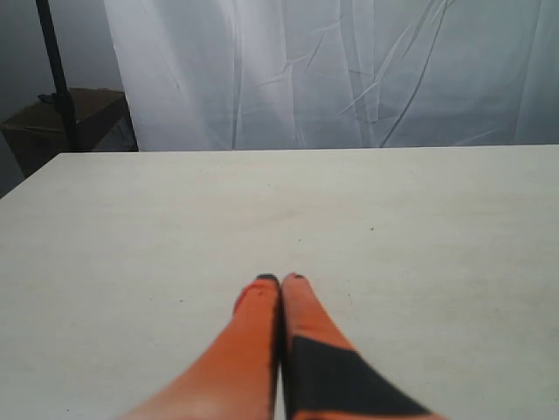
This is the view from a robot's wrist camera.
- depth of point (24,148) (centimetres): 83.6
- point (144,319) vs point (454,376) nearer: point (454,376)
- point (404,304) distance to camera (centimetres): 38.2
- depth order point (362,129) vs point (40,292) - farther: point (362,129)
